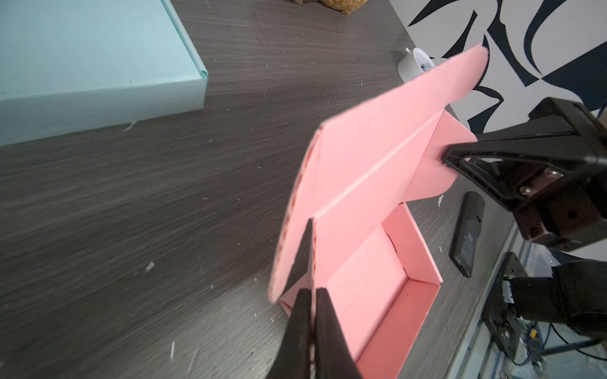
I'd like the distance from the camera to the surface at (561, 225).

The surface at (561, 225) sits 0.16 metres from the camera.

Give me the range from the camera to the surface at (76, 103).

The surface at (76, 103) has a depth from the camera of 0.15 metres.

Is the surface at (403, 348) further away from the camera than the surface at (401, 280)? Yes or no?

No

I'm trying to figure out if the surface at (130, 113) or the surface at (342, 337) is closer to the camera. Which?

Checking the surface at (130, 113) against the surface at (342, 337), the one with less depth is the surface at (342, 337).

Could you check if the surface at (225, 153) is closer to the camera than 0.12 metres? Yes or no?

No

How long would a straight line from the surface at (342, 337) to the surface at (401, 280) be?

As the crow flies, the surface at (342, 337) to the surface at (401, 280) is 0.23 metres.

